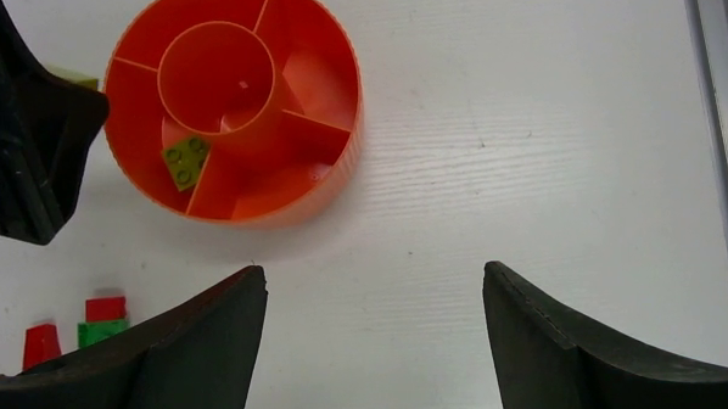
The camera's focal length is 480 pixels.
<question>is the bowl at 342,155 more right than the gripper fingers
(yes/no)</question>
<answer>no</answer>
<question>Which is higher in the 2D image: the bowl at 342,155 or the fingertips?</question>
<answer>the bowl at 342,155</answer>
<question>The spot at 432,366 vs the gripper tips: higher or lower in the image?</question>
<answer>lower</answer>
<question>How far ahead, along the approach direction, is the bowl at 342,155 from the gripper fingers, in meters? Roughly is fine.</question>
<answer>0.11 m</answer>
